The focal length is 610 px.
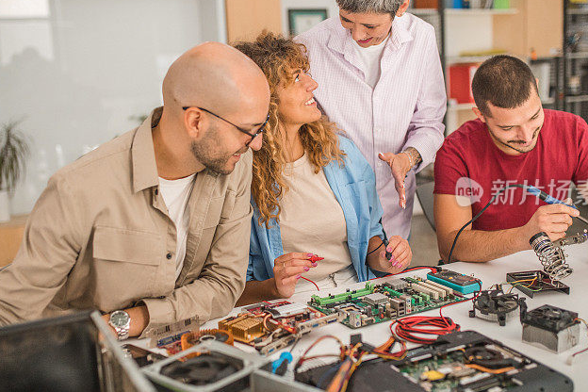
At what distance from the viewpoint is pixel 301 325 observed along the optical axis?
149cm

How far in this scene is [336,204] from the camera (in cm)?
225

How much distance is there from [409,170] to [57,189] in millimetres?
1448

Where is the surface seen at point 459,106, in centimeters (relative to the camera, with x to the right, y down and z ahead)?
(162, -88, 596)

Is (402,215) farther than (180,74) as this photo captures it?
Yes

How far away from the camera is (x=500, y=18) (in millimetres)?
6386

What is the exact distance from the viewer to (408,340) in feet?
4.74

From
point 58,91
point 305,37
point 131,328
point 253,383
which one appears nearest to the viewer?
point 253,383

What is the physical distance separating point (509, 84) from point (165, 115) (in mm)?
1208

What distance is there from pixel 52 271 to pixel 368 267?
3.87 feet

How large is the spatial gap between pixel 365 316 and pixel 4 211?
3.65 metres

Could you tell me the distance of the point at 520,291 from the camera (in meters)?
1.79

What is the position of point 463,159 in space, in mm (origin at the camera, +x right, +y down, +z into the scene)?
(663, -142, 2381)

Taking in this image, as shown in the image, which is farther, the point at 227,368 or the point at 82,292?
the point at 82,292

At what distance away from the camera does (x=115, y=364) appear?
1050mm

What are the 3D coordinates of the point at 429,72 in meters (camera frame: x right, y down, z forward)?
(0.63, -0.57, 2.81)

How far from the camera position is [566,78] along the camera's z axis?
634 cm

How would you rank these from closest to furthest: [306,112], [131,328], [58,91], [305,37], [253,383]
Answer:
[253,383]
[131,328]
[306,112]
[305,37]
[58,91]

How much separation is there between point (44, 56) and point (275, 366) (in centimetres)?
396

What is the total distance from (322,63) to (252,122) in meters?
1.19

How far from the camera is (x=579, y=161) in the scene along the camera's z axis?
2.39 m

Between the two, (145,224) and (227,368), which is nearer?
(227,368)

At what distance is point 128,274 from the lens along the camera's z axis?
1.65 m
